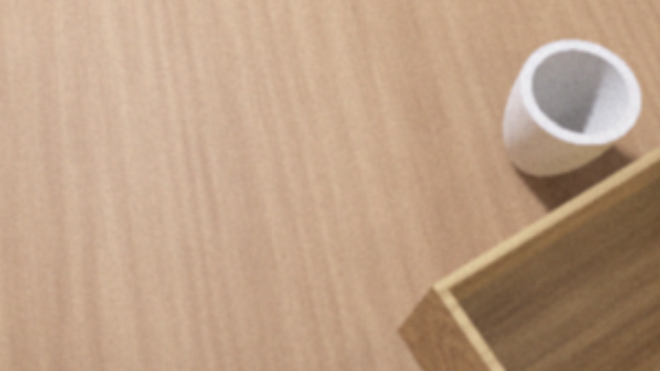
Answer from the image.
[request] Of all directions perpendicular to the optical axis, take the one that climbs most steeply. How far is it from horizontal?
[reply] 24 degrees.
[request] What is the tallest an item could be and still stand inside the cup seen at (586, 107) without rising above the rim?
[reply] 42 mm.
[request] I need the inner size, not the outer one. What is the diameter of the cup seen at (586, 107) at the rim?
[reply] 37 mm.
